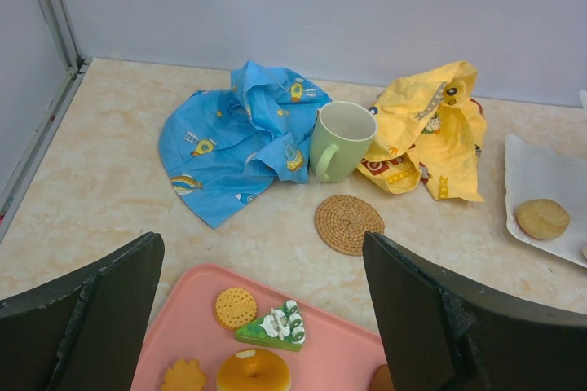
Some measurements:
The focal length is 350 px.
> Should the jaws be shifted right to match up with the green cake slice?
yes
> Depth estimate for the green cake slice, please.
35.7 centimeters
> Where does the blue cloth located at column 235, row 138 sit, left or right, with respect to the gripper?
left
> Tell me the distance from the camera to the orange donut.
33.1 centimeters
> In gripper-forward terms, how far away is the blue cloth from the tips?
34.0 centimeters
